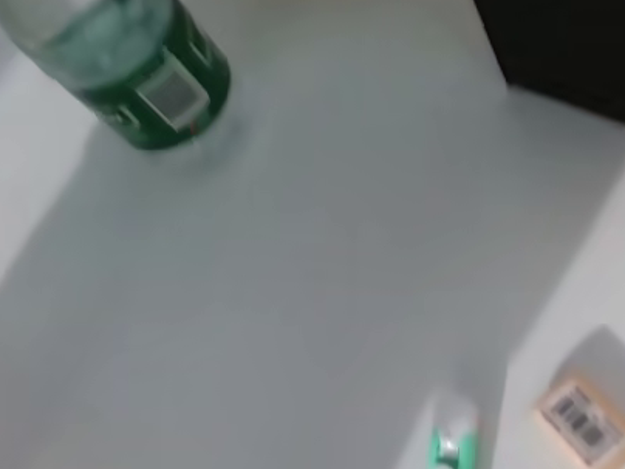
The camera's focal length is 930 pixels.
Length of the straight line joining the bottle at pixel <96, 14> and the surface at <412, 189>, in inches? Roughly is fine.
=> Approx. 6 inches.
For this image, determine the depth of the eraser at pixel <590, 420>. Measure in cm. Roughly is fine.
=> Approx. 31 centimetres.
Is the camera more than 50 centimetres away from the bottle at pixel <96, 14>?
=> Nope.
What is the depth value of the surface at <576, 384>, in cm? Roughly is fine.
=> Approx. 32 centimetres.
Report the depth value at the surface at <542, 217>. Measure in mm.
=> Approx. 361 millimetres.
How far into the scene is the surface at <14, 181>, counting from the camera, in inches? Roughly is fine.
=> Approx. 19 inches.
